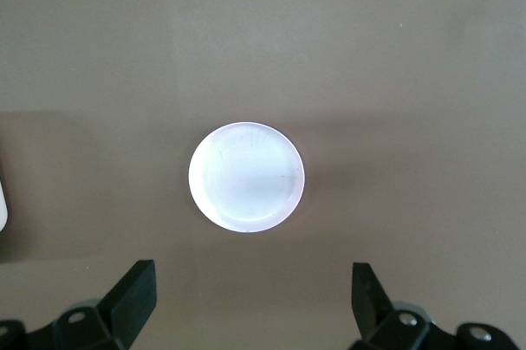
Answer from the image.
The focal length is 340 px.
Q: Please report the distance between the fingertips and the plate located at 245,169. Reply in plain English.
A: The plate located at 245,169 sits 38.8 cm from the gripper's fingertips.
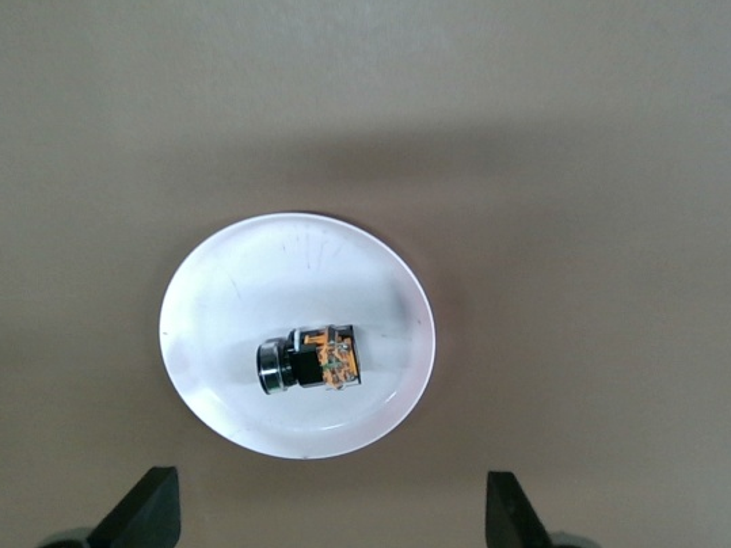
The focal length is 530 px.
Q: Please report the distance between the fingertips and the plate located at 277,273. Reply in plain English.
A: The plate located at 277,273 sits 20.8 cm from the gripper's fingertips.
